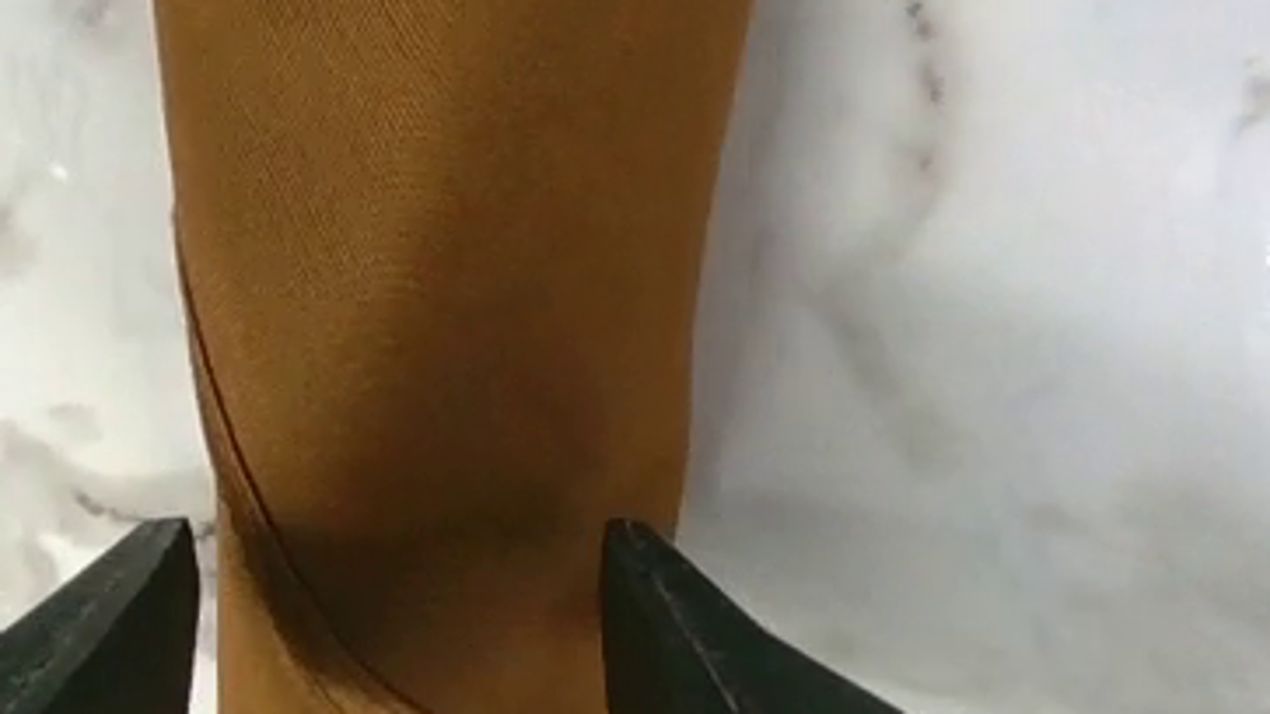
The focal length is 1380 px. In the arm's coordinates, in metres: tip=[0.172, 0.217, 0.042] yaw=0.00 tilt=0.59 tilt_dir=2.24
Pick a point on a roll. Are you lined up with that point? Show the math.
Roll: at (460, 54)
Going straight down, the gripper lands at: (394, 556)
Gap right in the image ~ 0.012 m
Gap up in the image ~ 0.056 m
Image right, in the arm's axes = (cos(yaw), sin(yaw)) = (cos(0.00), sin(0.00)) = (1.000, 0.000)
Image up, in the arm's axes = (-sin(yaw), cos(yaw)) = (0.000, 1.000)
Move = gap right * image right + gap up * image up = 0.012 * (1.000, 0.000) + 0.056 * (0.000, 1.000) = (0.012, 0.056) m
Target = tip + move = (0.172, 0.217) + (0.012, 0.056) = (0.184, 0.273) m
Distance to move = sqrt(0.012**2 + 0.056**2) = 0.057 m
Lined up (within 0.02 m)? 0.057 >= 0.02, so no
